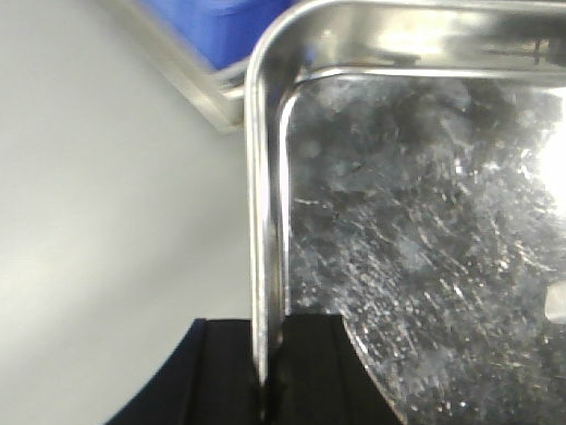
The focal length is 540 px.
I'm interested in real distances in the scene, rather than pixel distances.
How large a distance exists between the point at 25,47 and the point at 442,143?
1376 mm

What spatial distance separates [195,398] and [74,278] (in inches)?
45.30

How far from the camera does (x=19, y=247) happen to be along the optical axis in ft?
3.78

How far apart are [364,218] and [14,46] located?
54.46 inches

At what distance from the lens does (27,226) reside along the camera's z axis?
117.2 centimetres

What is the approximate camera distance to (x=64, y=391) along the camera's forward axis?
3.530 ft

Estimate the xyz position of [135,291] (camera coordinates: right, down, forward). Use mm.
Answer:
(-322, 172, 1170)

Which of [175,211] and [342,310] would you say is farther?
[175,211]

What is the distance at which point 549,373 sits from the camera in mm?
172

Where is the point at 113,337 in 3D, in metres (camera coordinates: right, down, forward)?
(-0.353, 0.260, 1.123)

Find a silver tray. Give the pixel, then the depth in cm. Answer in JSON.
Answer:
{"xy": [446, 263], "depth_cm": 17.0}

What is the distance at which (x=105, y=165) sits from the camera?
4.100ft

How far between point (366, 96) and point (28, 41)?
136.5cm

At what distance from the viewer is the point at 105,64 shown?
1332 millimetres

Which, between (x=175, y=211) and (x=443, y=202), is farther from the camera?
(x=175, y=211)

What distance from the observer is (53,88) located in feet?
4.21

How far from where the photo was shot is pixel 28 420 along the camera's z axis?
1.05 m
